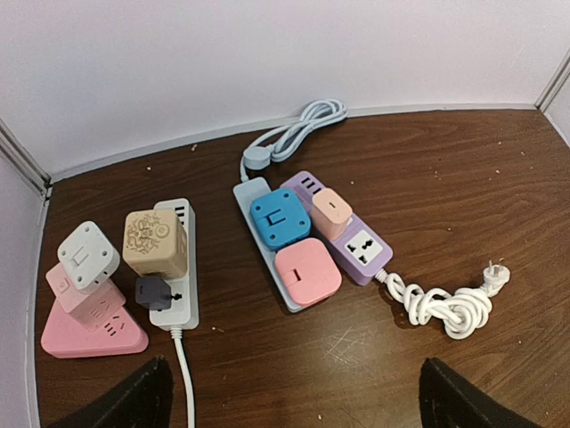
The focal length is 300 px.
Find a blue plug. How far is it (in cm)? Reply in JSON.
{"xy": [280, 219], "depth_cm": 33.4}
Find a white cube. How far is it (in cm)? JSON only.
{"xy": [88, 254], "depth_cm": 24.3}
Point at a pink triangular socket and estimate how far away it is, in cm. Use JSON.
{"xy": [94, 337], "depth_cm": 26.6}
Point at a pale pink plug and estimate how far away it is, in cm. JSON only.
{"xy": [331, 211], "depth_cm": 30.9}
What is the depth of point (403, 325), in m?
0.32
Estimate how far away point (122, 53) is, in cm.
31.9
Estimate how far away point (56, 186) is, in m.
0.41
